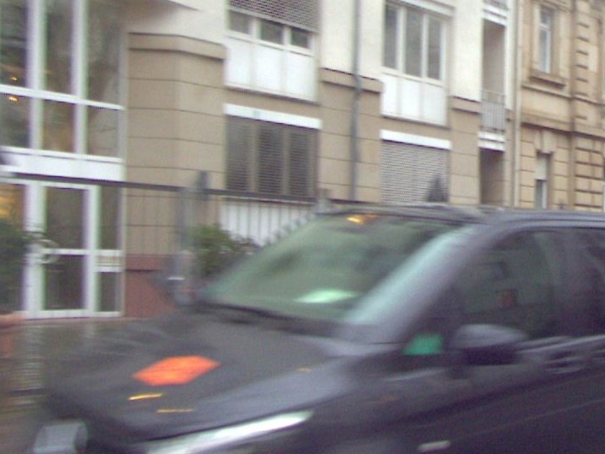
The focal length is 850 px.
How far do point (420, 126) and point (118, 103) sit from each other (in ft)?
21.8

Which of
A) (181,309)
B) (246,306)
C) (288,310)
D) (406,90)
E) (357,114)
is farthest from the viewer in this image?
(406,90)

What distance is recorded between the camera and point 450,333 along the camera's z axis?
368cm

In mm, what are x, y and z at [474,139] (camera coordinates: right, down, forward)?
(4057, -1987, 19690)

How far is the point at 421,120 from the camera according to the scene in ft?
61.0

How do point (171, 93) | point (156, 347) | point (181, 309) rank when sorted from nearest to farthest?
point (156, 347) < point (181, 309) < point (171, 93)

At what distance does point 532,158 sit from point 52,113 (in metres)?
11.2

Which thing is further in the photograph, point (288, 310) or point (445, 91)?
point (445, 91)

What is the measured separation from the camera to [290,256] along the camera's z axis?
4.86 metres

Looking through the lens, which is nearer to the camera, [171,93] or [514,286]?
[514,286]

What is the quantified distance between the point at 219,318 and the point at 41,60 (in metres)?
11.3

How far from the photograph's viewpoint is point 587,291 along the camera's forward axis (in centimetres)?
434

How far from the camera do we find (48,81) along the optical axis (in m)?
17.9

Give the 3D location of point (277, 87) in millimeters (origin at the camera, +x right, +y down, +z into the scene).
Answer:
(-431, -2546, 16623)

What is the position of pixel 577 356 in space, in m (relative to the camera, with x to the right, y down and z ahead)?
(1.41, 0.64, 4.19)

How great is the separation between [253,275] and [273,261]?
0.77 ft

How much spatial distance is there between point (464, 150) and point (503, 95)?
2.10 meters

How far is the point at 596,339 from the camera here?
429 centimetres

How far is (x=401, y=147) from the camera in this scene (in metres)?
18.4

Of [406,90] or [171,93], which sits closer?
[171,93]

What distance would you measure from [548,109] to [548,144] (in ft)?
2.85

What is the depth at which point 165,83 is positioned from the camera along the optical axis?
49.9 feet

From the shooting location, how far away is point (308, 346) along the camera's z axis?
3.50 m
